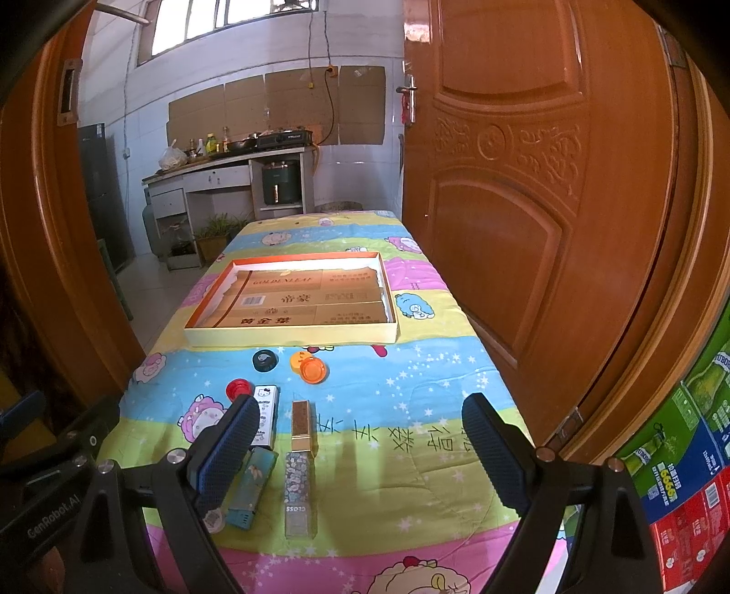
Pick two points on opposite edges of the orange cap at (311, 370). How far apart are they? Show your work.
Actual size ≈ 3.3 cm
Edge pixels: (299, 368), (326, 373)
Size in pixels = sqrt((326 - 299)^2 + (373 - 368)^2) = 27 px
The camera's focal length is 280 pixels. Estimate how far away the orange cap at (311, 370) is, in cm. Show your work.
Depth = focal length * actual size / size in pixels = 280 * 3.3 / 27 = 34.2 cm
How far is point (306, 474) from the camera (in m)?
0.211
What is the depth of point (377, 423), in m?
0.274
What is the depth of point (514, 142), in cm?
45.3
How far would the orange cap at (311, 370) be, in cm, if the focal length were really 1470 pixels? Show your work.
Depth = focal length * actual size / size in pixels = 1470 * 3.3 / 27 = 179.7 cm
